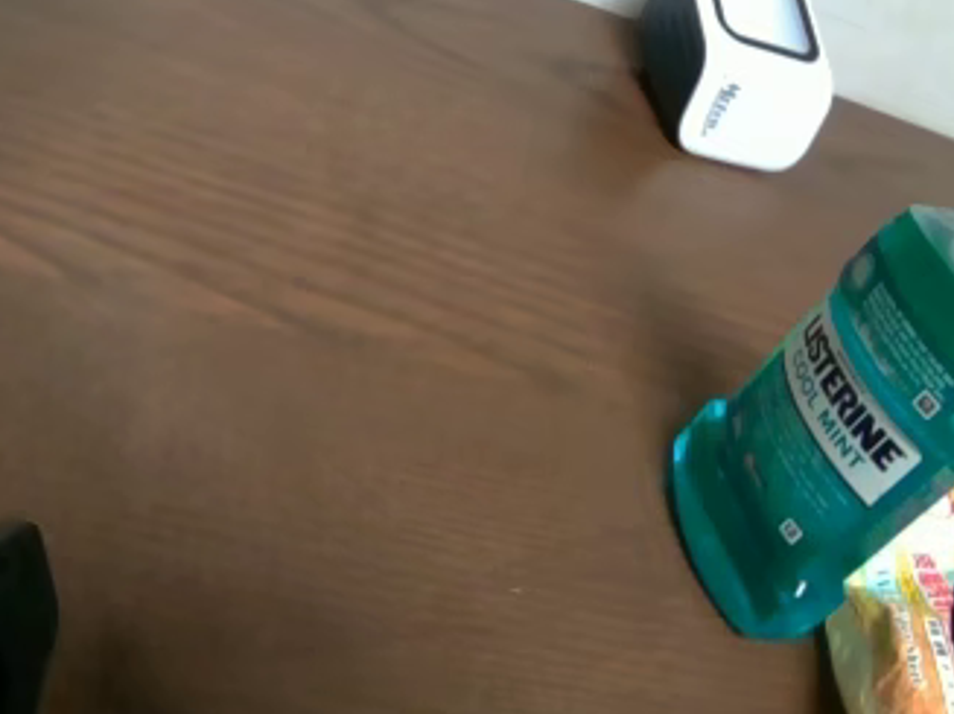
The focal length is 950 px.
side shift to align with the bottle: Right by 107 millimetres
